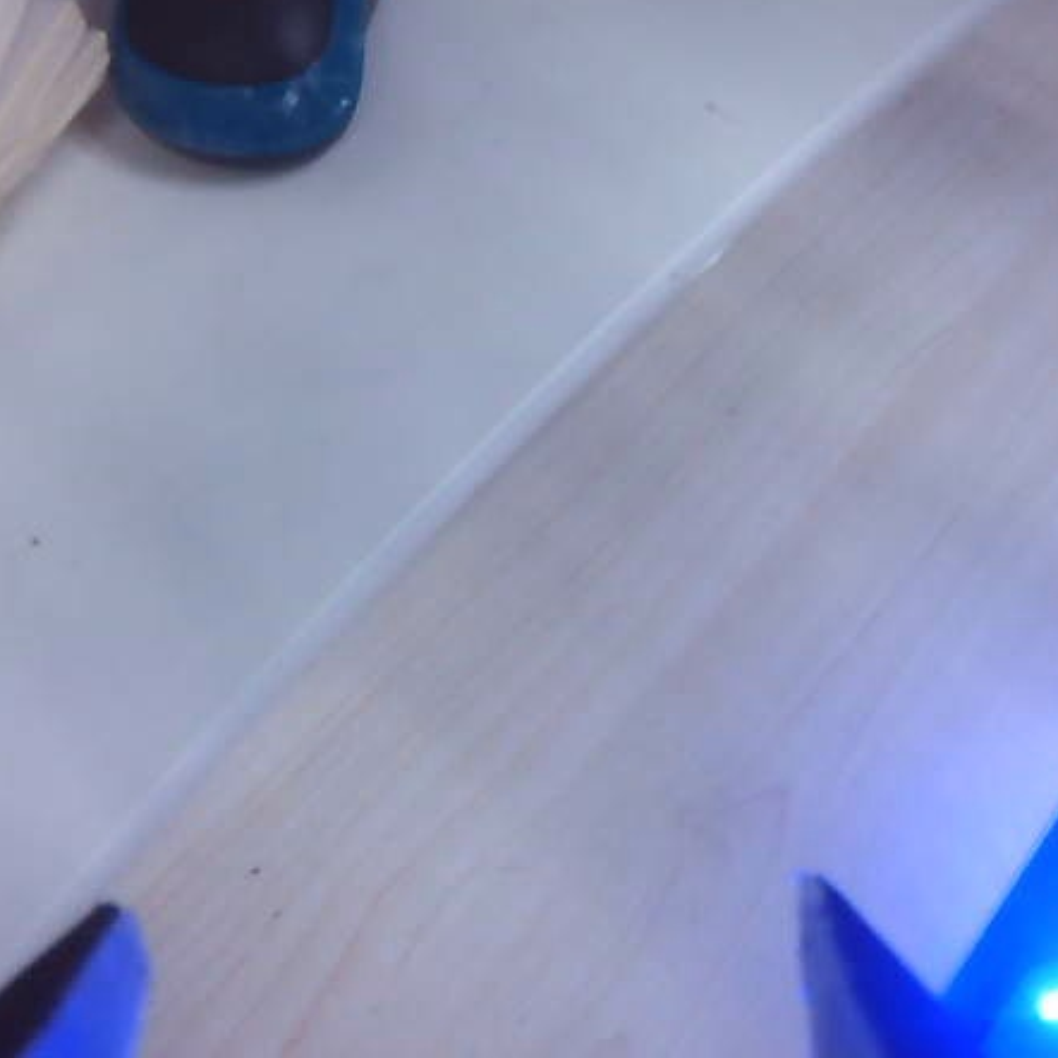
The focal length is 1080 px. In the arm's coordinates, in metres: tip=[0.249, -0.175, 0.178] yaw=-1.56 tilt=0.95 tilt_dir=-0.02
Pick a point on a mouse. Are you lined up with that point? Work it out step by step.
Mouse: pixel (245, 5)
Where the gripper would land if lowered vertically: (490, 968)
Gap right in the image: about -0.058 m
Gap up in the image: about 0.179 m
Image right, in the arm's axes = (cos(yaw), sin(yaw)) = (cos(-1.56), sin(-1.56)) = (0.011, -1.000)
Image up, in the arm's axes = (-sin(yaw), cos(yaw)) = (1.000, 0.011)
Move = gap right * image right + gap up * image up = -0.058 * (0.011, -1.000) + 0.179 * (1.000, 0.011) = (0.178, 0.060) m
Goal = tip + move = (0.249, -0.175) + (0.178, 0.060) = (0.427, -0.115) m
Distance to move = sqrt(0.178^2 + 0.060^2) = 0.188 m
Lined up (within 0.02 m)? 0.188 >= 0.02, so no
